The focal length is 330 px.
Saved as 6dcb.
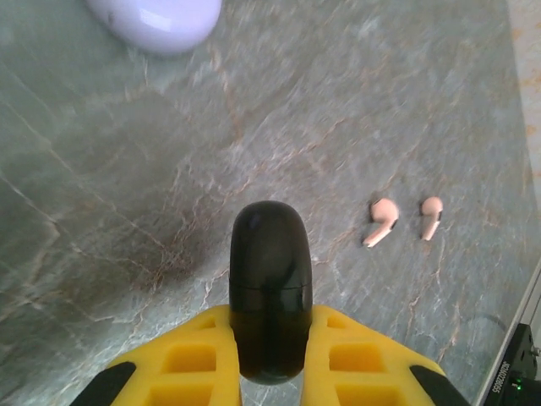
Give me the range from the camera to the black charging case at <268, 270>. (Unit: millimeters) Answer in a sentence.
The range from the camera to the black charging case at <268, 270> is 74 mm.

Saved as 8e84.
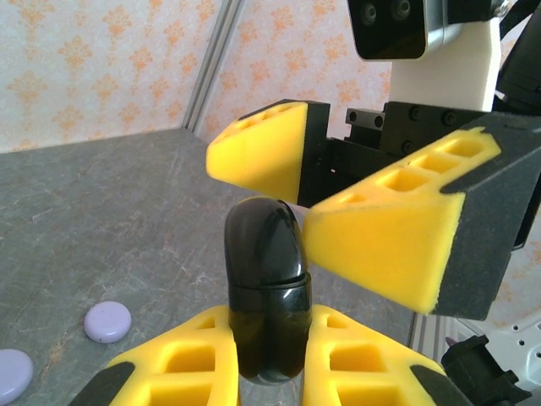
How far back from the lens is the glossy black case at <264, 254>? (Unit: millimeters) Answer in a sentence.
By my estimate, the glossy black case at <264, 254> is 73 mm from the camera.

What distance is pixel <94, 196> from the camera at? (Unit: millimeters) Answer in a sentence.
Along the camera's viewing axis, pixel <94, 196> is 543 mm out.

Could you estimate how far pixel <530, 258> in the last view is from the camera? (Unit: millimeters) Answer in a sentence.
The depth at pixel <530, 258> in the last view is 636 mm.

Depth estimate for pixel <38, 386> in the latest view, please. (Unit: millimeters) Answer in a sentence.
The camera sees pixel <38, 386> in the latest view at a depth of 314 mm.

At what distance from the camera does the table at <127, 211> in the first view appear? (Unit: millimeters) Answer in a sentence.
The camera's distance to the table at <127, 211> in the first view comes out to 113 mm.

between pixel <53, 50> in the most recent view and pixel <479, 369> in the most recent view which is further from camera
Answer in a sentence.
Of pixel <53, 50> in the most recent view and pixel <479, 369> in the most recent view, the more distant from the viewpoint is pixel <53, 50> in the most recent view.

